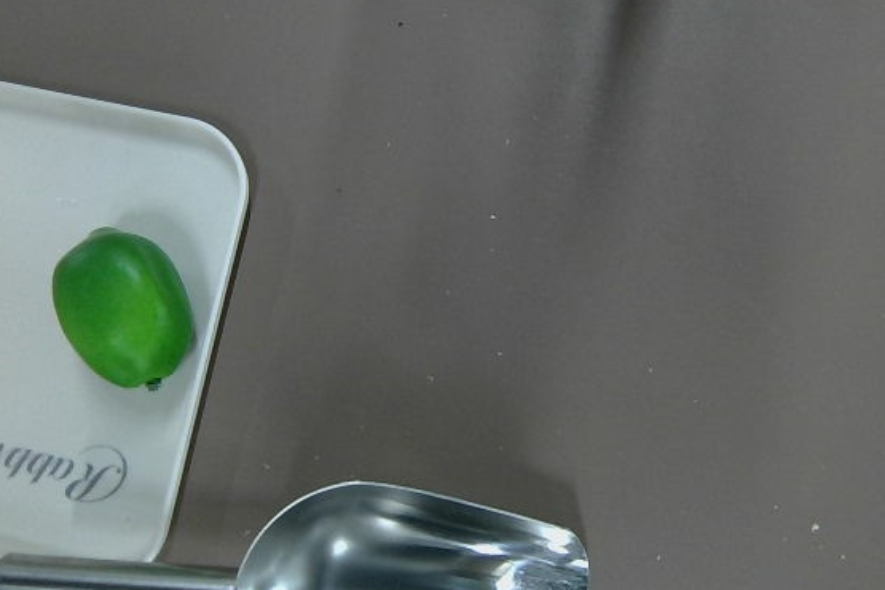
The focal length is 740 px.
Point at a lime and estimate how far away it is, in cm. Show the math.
Pixel: (125, 310)
Edges: (75, 246), (175, 370)
Span in the image = sqrt((175 - 75)^2 + (370 - 246)^2) = 159 px
Actual span: about 6.6 cm
Distance from the camera = focal length * actual span / span in the image = 740 * 6.6 / 159 = 30.7 cm
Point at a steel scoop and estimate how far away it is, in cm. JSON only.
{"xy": [415, 587], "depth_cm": 31.8}
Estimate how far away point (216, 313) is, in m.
0.340
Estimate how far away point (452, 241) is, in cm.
34.5
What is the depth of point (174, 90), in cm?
35.8
